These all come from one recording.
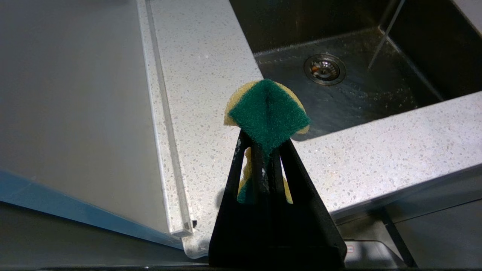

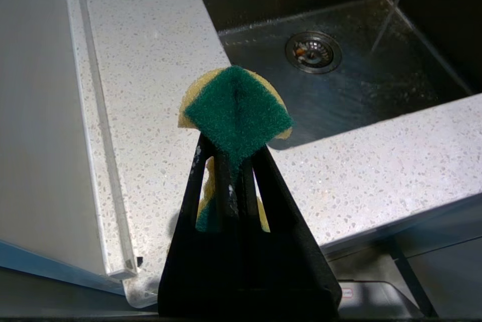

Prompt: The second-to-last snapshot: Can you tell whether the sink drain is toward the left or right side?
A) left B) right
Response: B

